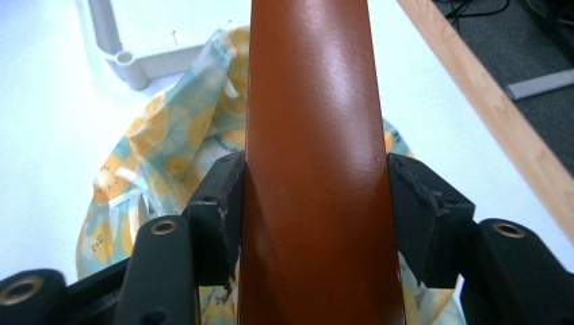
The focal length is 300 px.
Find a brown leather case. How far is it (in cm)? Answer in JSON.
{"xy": [320, 262], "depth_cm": 8.2}
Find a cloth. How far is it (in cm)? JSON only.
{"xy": [188, 129], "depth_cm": 21.8}
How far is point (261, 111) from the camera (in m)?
0.095
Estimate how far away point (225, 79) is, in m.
0.215
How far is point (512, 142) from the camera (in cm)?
34.5
